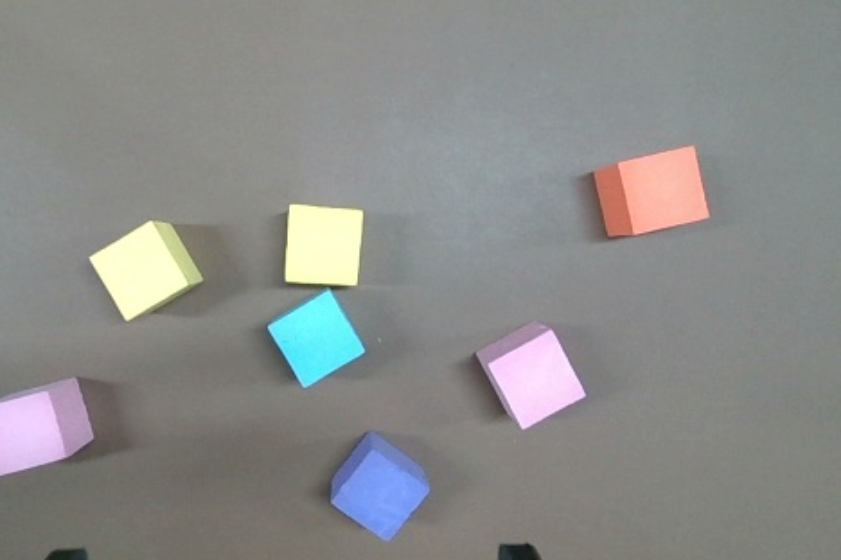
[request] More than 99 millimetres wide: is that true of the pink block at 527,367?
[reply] no
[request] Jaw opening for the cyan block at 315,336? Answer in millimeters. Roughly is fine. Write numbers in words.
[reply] sixty millimetres
